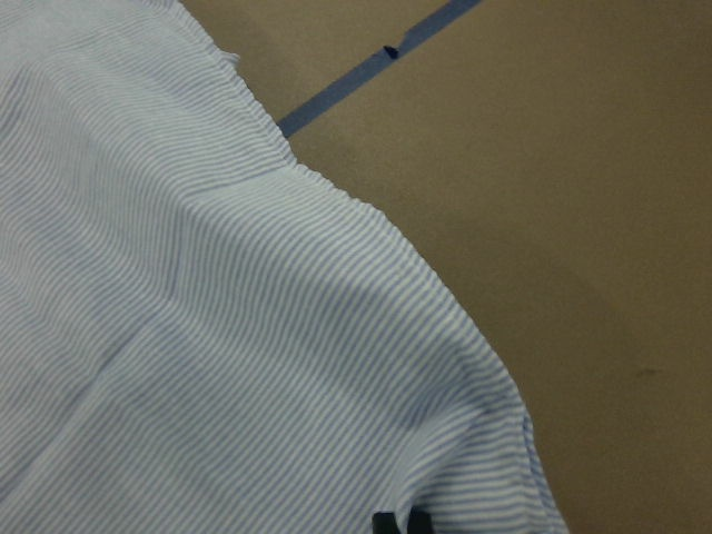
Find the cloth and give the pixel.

(200, 333)

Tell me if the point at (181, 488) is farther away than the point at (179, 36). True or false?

False

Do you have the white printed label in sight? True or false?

False

